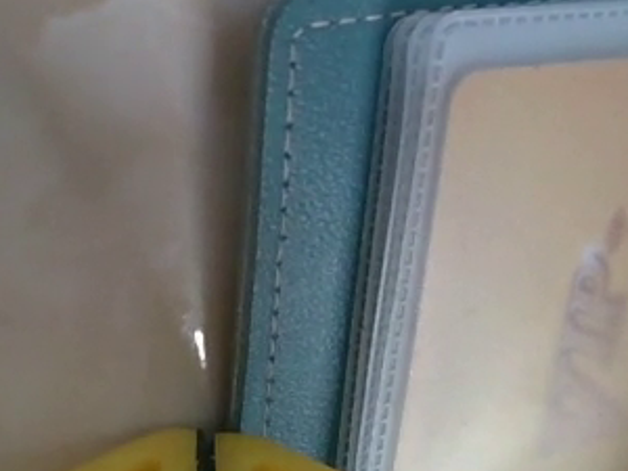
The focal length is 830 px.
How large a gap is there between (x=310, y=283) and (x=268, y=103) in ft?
0.07

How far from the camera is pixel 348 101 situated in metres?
0.08

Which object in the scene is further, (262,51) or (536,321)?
(536,321)

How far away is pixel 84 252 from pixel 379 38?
0.04m

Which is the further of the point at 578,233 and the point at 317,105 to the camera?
the point at 578,233

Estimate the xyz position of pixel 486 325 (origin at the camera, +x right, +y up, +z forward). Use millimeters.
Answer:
(19, -10, 96)

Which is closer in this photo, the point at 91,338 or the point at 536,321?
the point at 91,338

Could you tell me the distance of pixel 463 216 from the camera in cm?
8.8

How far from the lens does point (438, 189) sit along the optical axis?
85 millimetres

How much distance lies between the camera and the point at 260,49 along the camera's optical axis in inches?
3.02

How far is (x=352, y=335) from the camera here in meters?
0.09

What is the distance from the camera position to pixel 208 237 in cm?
8.4

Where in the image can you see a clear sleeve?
(415, 189)

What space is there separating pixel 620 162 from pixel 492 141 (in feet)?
0.07

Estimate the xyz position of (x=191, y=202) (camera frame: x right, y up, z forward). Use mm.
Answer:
(-12, 3, 81)

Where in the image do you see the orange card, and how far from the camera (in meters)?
(570, 273), 0.101 meters

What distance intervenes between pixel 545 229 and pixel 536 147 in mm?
11

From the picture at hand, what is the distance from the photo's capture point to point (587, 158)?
3.71 inches

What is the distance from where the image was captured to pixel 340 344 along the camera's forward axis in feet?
0.30
